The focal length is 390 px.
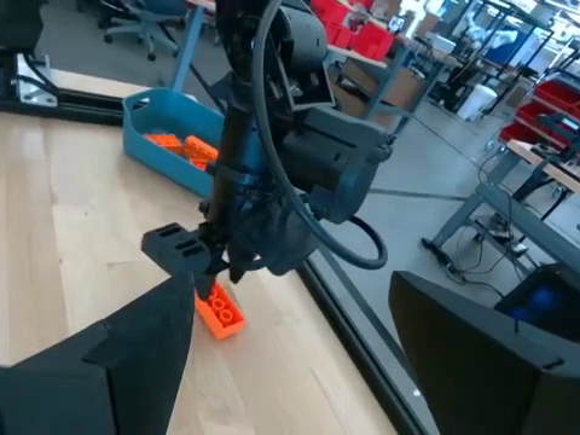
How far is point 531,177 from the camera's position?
2.681 meters

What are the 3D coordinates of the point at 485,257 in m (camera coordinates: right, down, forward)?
(1.383, 0.290, 2.912)

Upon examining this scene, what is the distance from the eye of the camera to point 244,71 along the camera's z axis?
27.9 centimetres

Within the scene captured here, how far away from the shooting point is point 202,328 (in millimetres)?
410

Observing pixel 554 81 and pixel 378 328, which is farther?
pixel 554 81

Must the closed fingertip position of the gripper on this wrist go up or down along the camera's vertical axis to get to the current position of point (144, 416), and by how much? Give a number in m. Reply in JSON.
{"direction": "down", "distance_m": 0.017}

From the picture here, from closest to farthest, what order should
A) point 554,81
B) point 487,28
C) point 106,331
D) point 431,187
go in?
point 106,331, point 431,187, point 554,81, point 487,28

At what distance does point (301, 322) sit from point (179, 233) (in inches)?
8.68

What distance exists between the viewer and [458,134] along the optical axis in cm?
539.0

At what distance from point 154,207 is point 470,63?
5.767 meters

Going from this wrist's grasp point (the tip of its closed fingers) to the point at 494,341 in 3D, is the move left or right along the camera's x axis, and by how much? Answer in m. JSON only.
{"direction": "right", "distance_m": 0.034}

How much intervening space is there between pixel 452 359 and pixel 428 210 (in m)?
3.421

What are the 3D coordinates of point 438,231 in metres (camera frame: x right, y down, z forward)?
(1.117, 0.107, 3.086)

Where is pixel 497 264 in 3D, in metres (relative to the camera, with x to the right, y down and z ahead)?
(1.464, 0.332, 2.908)

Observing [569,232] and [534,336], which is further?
[569,232]

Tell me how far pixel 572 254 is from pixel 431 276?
2.345 feet

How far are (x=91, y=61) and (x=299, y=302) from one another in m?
2.910

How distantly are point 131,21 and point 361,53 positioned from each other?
1.998 meters

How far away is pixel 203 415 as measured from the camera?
1.112ft

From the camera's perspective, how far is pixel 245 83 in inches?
11.10

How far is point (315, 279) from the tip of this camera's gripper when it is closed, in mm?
428

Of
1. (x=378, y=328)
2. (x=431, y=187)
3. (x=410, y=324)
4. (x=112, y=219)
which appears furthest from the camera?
(x=431, y=187)

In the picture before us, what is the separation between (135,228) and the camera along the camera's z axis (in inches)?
18.64

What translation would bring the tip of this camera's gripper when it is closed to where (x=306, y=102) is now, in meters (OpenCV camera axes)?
(0.011, -0.107, 0.189)

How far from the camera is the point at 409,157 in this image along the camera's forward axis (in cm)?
422.3

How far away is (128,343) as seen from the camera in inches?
2.47

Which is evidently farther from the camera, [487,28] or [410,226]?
[487,28]
